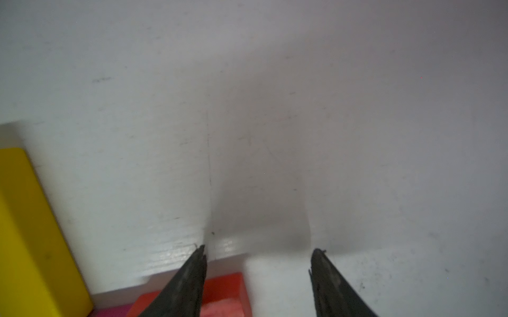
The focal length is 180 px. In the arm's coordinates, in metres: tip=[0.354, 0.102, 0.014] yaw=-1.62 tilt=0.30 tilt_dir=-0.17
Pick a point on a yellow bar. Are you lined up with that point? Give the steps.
Yellow bar: at (43, 289)
Spot straight below the gripper: (261, 249)
Error right in the picture ≈ -0.105 m
Error up in the picture ≈ -0.006 m
Picture right, in the arm's axes = (cos(yaw), sin(yaw)) = (cos(-1.62), sin(-1.62)) = (-0.049, -0.999)
Picture up, in the arm's axes = (-sin(yaw), cos(yaw)) = (0.999, -0.049)
Move = error right × picture right + error up × picture up = -0.105 × (-0.049, -0.999) + (-0.006) × (0.999, -0.049) = (-0.001, 0.105) m
Goal = tip + move = (0.354, 0.102) + (-0.001, 0.105) = (0.353, 0.207) m
Length of the move = √((-0.001)² + 0.105²) = 0.105 m
Lined up (within 0.02 m)? 0.105 ≥ 0.02, so no
